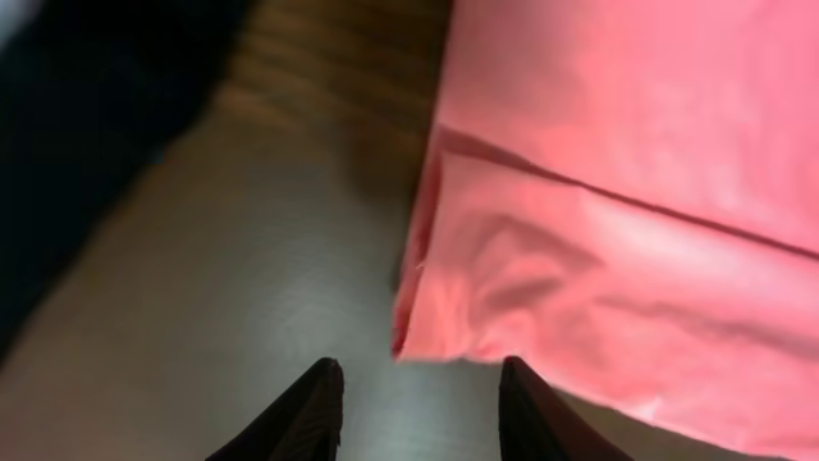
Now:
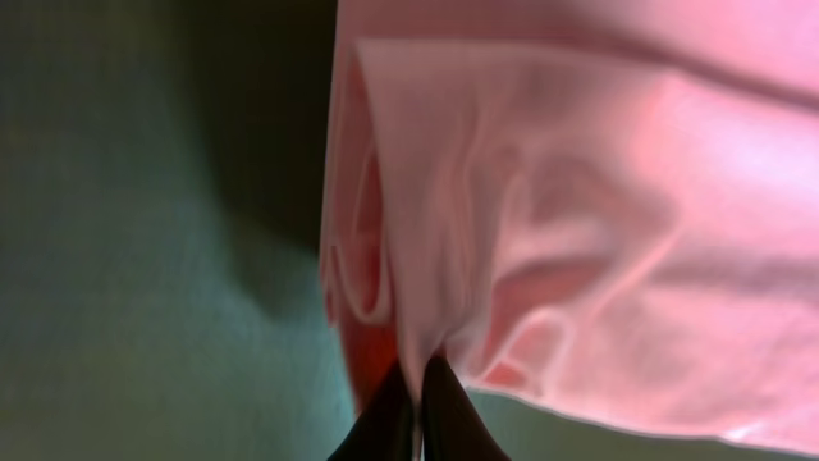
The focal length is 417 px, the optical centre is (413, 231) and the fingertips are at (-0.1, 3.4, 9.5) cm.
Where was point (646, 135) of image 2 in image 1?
[575, 222]
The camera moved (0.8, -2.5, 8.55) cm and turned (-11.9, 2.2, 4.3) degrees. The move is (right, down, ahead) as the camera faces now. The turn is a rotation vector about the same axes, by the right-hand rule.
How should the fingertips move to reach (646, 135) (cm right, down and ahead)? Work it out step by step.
Same point in image 1: (575, 222)
Lens distortion: small
Corrected for the turn = (575, 222) rotated by (11.9, -2.2, -4.3) degrees = (557, 123)
Parallax in x = 557 − 646 = -89 px
Pixels from centre = 557 − 413 = 144 px
Depth = (focal length × move right − pixels from centre × move ahead) ÷ parallax = (417 × 0.8 − 144 × 8.55) ÷ (-89) = (333.6 − 1231.2) ÷ (-89) = -897.6 ÷ (-89) = 10.1 cm
Right of the camera = (x − centre x) × depth ÷ focal length = (646 − 413) × 10.1 ÷ 417 = 5.6 cm
Down from the camera = (y − centre y) × depth ÷ focal length = (135 − 231) × 10.1 ÷ 417 = -2.3 cm
Offset = (right, down, depth) − fingertips = (5.6, -2.3, 10.1) − (-0.1, 3.4, 9.5) = (5.7, -5.7, 0.6) cm
Would closing now pinch that exact spot? no
